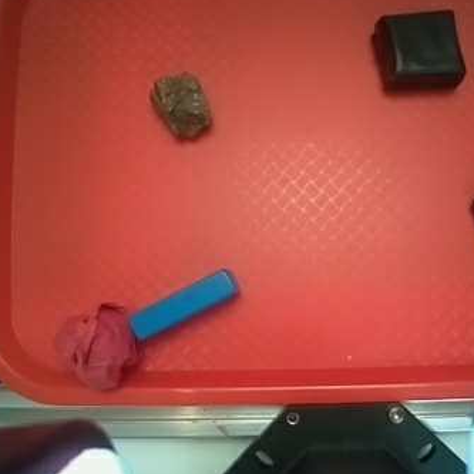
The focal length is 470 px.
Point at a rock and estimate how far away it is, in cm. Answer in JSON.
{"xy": [181, 104], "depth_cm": 28.2}
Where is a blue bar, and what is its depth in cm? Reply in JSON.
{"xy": [184, 306], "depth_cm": 27.1}
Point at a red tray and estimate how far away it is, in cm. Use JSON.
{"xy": [301, 207], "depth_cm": 29.3}
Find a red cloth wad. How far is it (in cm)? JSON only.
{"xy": [96, 343], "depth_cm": 26.1}
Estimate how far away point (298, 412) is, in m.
0.280
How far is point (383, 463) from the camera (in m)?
0.259
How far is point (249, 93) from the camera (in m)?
0.297
